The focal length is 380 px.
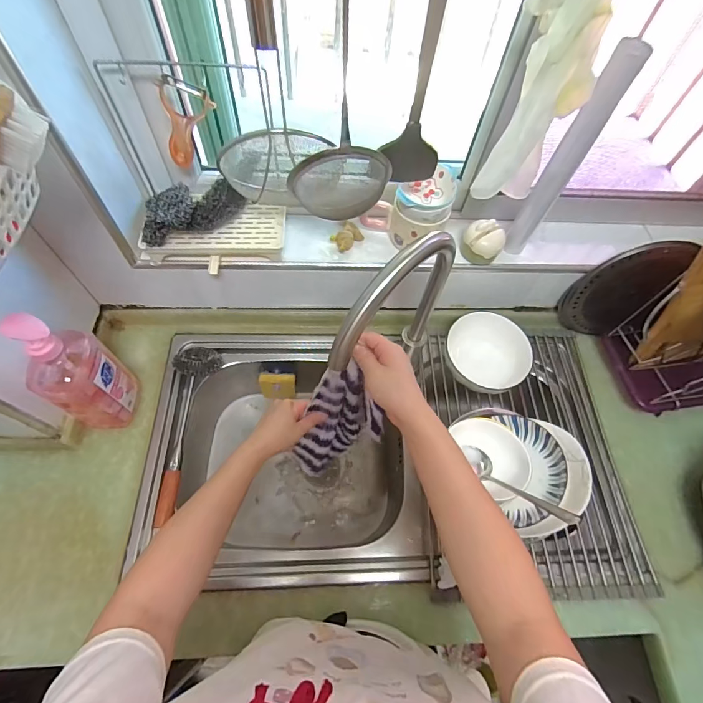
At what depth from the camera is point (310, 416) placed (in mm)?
541

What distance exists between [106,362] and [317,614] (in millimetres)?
481

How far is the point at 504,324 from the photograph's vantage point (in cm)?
71.2

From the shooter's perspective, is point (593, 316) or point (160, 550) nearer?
point (160, 550)

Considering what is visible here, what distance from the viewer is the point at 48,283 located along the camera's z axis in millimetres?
577

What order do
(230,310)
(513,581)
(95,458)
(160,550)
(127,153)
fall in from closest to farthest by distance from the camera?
(513,581) < (160,550) < (127,153) < (95,458) < (230,310)

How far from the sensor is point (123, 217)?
1.886ft

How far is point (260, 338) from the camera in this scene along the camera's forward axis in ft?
2.56

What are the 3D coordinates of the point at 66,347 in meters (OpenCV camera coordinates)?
(-0.378, -0.005, 0.511)

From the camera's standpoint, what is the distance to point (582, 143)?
1.645 feet

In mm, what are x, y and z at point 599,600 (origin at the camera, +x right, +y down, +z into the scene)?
(374, 375, 580)

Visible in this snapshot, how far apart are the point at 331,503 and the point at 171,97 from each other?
0.76m

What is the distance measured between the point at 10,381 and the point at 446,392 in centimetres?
67.9

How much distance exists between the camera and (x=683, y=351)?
2.253 ft

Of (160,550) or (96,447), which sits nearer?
(160,550)

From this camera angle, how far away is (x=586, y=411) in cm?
72.6

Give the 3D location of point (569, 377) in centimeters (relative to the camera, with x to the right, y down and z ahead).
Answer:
(43.0, 5.1, 75.7)

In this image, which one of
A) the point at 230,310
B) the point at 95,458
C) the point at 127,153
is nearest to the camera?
the point at 127,153

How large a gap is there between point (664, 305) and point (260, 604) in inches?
30.13

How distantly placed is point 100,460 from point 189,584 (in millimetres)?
358

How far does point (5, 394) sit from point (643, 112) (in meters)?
1.57

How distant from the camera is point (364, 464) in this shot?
0.84 m

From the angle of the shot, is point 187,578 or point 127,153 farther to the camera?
point 127,153
